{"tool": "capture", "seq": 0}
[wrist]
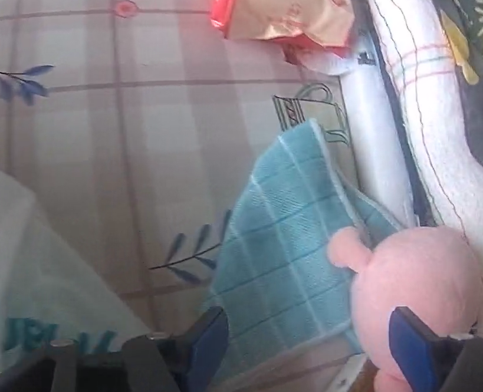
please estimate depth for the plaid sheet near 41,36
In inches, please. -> 11.4 inches
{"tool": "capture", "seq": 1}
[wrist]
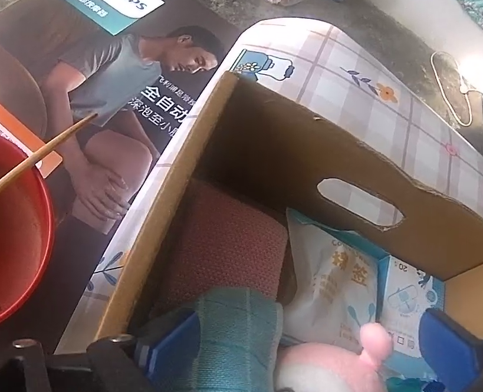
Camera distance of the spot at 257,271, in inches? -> 12.7 inches
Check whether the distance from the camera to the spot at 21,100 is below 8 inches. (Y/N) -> N
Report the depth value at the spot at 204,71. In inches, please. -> 20.1 inches
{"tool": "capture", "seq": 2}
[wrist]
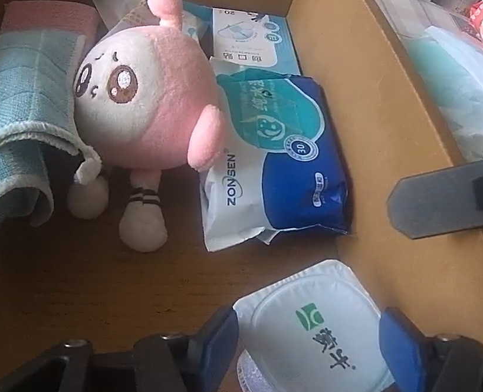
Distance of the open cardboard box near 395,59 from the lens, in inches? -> 8.9 inches
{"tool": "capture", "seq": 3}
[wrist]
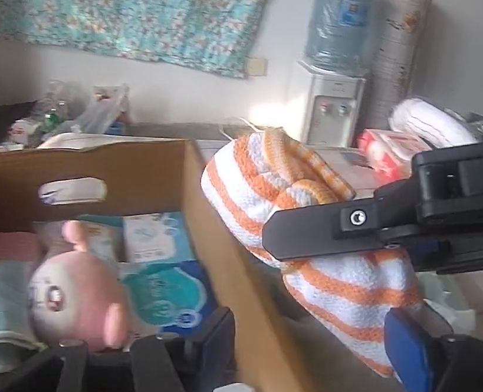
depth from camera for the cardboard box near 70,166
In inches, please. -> 18.7 inches
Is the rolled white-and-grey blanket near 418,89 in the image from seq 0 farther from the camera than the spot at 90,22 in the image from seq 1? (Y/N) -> N
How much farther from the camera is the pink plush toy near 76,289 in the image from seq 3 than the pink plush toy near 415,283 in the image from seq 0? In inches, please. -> 3.8 inches
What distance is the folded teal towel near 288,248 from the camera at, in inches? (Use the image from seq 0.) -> 11.0 inches
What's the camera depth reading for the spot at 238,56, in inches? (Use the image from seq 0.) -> 13.4 inches
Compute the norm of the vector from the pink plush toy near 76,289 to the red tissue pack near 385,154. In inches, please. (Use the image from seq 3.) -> 20.7 inches
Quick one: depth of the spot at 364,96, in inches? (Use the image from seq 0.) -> 13.7 inches
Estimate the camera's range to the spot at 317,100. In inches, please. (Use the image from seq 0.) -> 13.7 inches
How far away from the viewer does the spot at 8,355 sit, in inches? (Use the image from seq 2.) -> 7.4 inches
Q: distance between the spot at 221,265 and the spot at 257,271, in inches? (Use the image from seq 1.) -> 1.1 inches
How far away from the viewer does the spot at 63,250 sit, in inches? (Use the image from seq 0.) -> 8.0 inches
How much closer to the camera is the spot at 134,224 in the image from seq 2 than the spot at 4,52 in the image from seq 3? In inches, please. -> 58.1 inches
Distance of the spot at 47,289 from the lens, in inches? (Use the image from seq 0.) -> 7.0 inches
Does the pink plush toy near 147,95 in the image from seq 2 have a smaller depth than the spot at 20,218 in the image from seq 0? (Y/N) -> N
